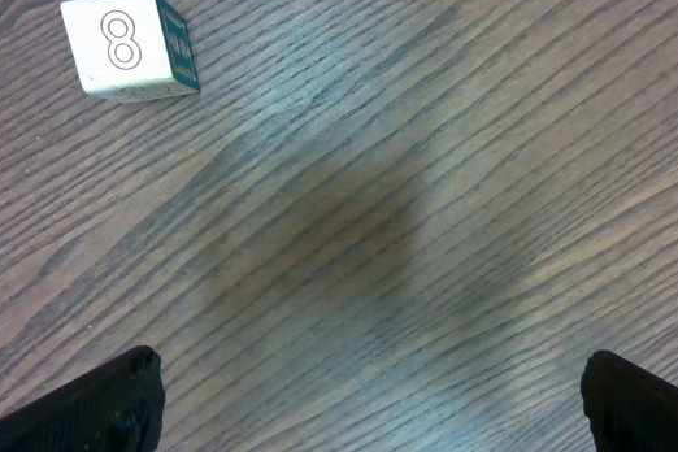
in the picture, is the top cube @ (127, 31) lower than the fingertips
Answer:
No.
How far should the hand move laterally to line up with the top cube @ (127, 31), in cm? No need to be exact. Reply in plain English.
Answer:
The lateral move that lines the hand up with the top cube @ (127, 31) is 9 cm to the left.
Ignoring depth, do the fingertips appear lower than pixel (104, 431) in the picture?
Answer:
No.
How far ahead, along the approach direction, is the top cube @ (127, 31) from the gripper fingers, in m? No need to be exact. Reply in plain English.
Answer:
In the gripper's forward direction, the gap from the tips to the top cube @ (127, 31) measures 0.08 m.
